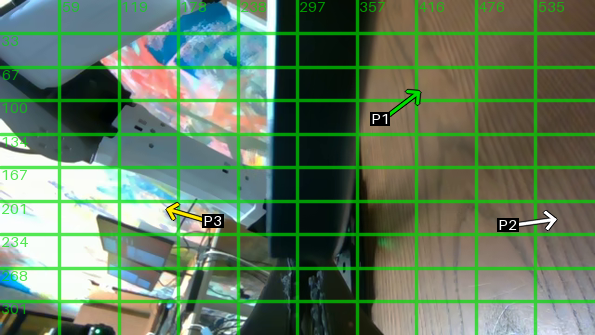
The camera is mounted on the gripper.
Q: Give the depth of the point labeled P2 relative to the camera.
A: About 23.2 cm
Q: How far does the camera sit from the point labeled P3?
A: About 172.9 cm
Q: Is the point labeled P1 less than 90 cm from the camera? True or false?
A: True
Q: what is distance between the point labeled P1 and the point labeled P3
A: About 160.6 cm
